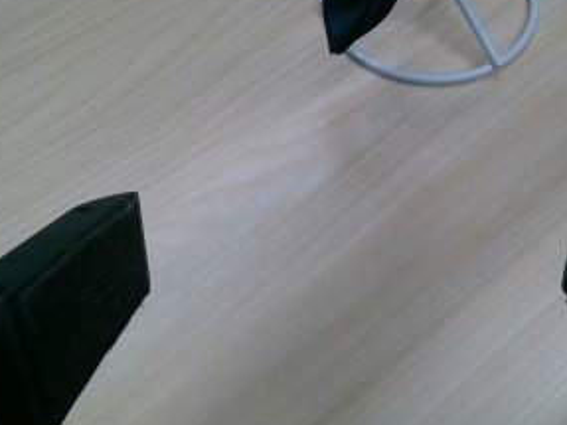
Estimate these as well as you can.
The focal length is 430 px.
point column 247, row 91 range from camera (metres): 0.257
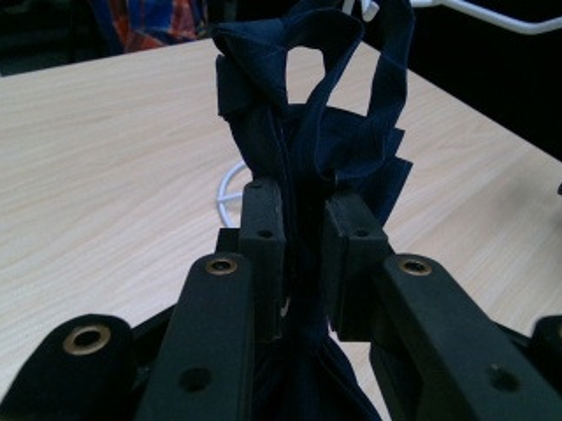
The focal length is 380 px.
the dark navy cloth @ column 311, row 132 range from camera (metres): 0.110
